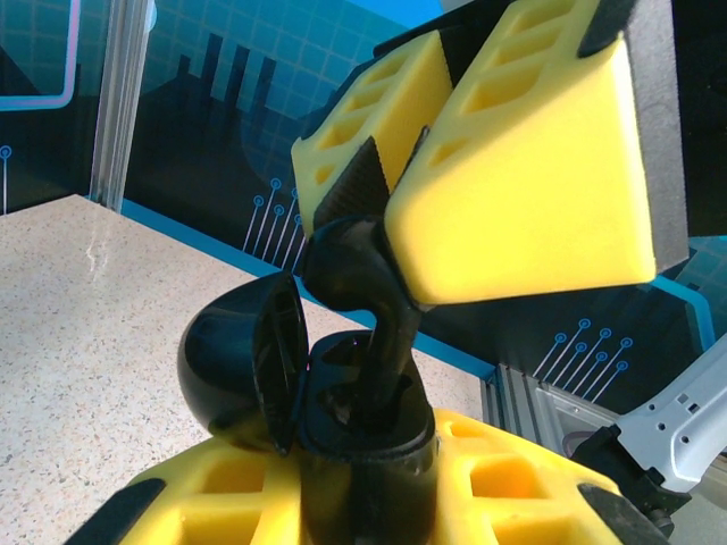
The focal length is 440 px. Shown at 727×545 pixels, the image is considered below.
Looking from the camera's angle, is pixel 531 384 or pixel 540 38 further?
pixel 531 384

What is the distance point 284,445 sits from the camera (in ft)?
0.20

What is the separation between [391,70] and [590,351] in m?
0.73

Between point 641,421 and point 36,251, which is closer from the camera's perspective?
point 641,421

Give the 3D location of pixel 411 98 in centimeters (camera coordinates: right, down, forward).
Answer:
(1.0, -3.4, 8.8)

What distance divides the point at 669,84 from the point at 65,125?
760mm

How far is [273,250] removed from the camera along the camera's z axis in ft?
2.47

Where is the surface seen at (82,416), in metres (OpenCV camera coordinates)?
(-0.250, 0.128, 0.389)

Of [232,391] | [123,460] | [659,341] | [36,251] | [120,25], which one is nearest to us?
[232,391]

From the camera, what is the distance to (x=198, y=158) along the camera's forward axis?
0.72 metres

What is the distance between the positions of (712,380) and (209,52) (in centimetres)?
72.0

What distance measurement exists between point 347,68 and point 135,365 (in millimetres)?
469

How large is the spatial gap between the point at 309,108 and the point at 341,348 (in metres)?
0.63

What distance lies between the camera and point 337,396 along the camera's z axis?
0.07 meters

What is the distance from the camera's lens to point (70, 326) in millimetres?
469

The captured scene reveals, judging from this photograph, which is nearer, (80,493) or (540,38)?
(540,38)

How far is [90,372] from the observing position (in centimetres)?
43.0

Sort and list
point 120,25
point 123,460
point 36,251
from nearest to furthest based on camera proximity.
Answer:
point 123,460, point 36,251, point 120,25

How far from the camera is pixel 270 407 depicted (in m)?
0.06

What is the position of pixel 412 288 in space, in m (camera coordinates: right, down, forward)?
(0.007, 0.002, 0.061)

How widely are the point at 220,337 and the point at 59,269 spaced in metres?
0.59

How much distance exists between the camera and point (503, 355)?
74.1 cm

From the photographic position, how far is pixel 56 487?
0.33 meters
